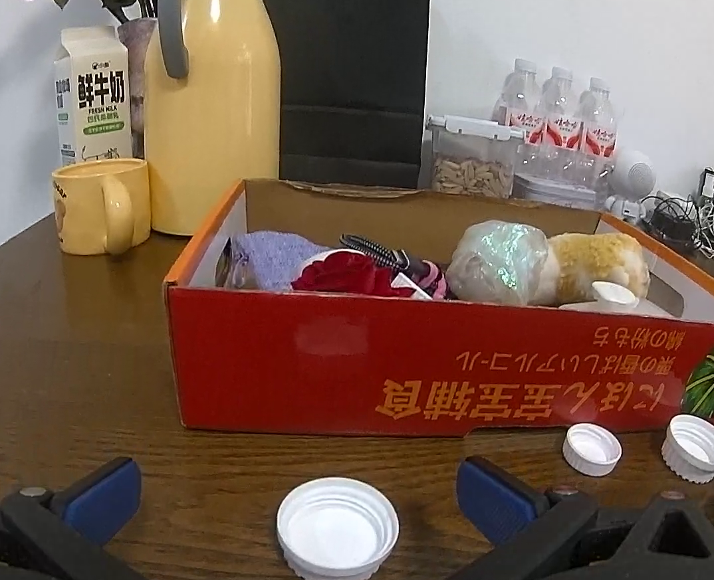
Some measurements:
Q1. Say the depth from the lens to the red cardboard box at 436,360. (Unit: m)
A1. Roughly 0.20 m from the viewpoint.

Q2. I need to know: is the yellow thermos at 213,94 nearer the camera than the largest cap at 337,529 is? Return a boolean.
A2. False

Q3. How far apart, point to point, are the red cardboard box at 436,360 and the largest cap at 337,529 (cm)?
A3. It's about 8 cm.

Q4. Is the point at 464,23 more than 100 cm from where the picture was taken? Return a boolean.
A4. False

